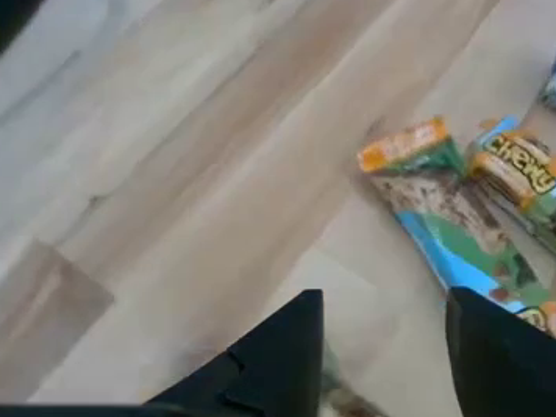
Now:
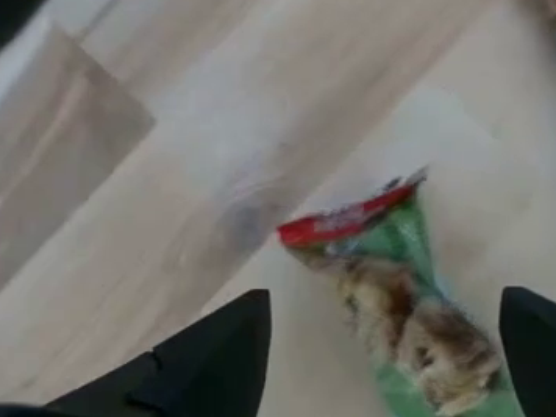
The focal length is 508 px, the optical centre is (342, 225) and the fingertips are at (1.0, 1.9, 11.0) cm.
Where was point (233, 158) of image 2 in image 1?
[176, 322]
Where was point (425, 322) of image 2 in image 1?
[336, 405]
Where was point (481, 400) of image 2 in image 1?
out of view
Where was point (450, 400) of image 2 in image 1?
out of view
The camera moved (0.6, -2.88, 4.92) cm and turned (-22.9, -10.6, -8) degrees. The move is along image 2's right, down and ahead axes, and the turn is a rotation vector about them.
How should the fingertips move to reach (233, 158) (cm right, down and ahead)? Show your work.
In image 1: (176, 322)
Lens distortion: small
With the camera's turn undone = (176, 322) rotated by (22.9, 10.6, 8) degrees = (277, 99)
Parallax in y = 99 - 158 = -59 px
Pixels from centre = 99 - 225 = -126 px
Depth = (focal length * move down - pixels from centre * move ahead) / parallax = (508 * (-2.88) - (-126) * 4.92) / (-59) = (-1463.04 - (-619.92)) / (-59) = -843.12 / (-59) = 14.3 cm
Right of the camera = (x - centre x) * depth / focal length = (233 - 342) * 14.3 / 508 = -3.1 cm
Down from the camera = (y - centre y) * depth / focal length = (158 - 225) * 14.3 / 508 = -1.9 cm
From the fingertips = (right, down, depth) - fingertips = (-3.1, -1.9, 14.3) - (1.0, 1.9, 11.0) = (-4.1, -3.8, 3.3) cm
Is that point where the fingertips would close? no
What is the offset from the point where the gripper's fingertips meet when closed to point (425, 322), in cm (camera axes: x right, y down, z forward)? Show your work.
In image 1: (336, 405)
Lens distortion: small
With the camera's turn undone = (336, 405) rotated by (22.9, 10.6, 8) degrees = (419, 200)
Parallax in y = 200 - 322 = -122 px
Pixels from centre = 200 - 225 = -25 px
Depth = (focal length * move down - pixels from centre * move ahead) / parallax = (508 * (-2.88) - (-25) * 4.92) / (-122) = (-1463.04 - (-123)) / (-122) = -1340.04 / (-122) = 11.0 cm
Right of the camera = (x - centre x) * depth / focal length = (425 - 342) * 11.0 / 508 = 1.8 cm
Down from the camera = (y - centre y) * depth / focal length = (322 - 225) * 11.0 / 508 = 2.1 cm
From the fingertips = (right, down, depth) - fingertips = (1.8, 2.1, 11.0) - (1.0, 1.9, 11.0) = (0.8, 0.2, 0.0) cm
Is that point where the fingertips would close? yes
